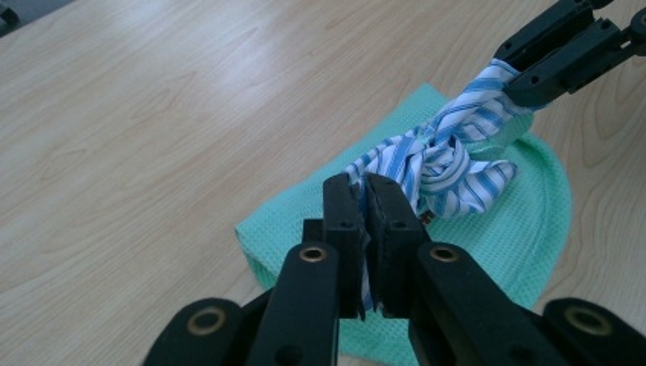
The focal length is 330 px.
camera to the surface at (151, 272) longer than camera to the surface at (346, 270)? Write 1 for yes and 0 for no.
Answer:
1
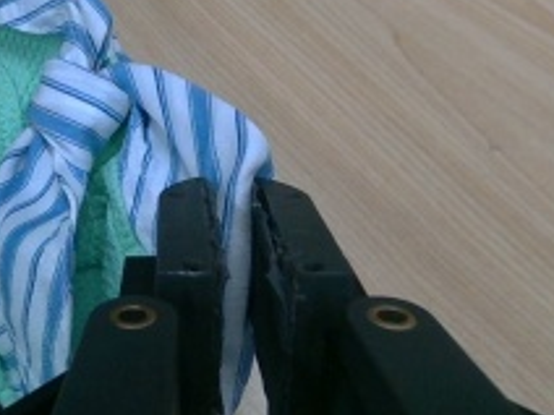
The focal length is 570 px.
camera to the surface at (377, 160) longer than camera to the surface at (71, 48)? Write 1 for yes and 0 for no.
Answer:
1
